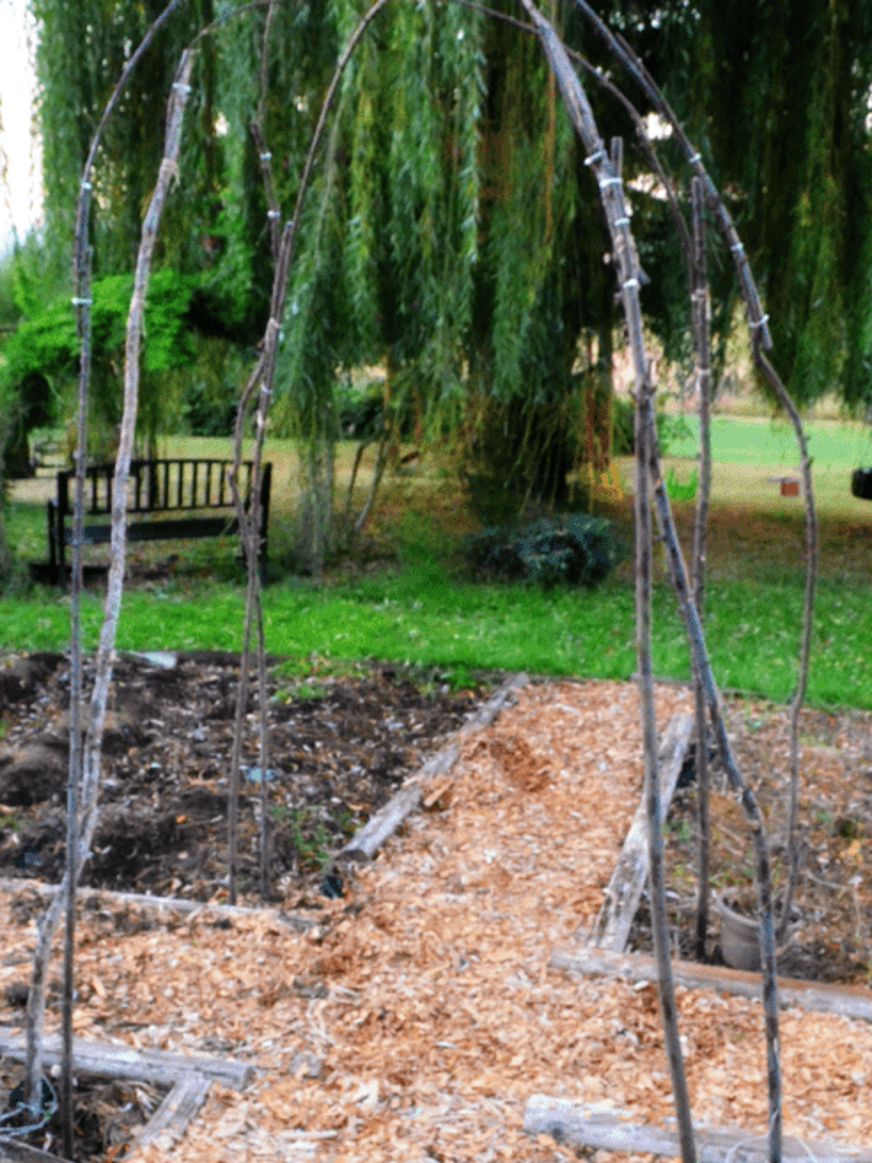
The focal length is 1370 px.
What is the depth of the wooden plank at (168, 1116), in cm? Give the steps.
Edge pixels: (200, 1074), (141, 1147)
True span ≈ 19.5 cm
Span in pixels = √((200 − 141)² + (1147 − 1074)²) = 94 px
Distance = focal length × true span / span in pixels = 1370 × 19.5 / 94 = 284.2 cm
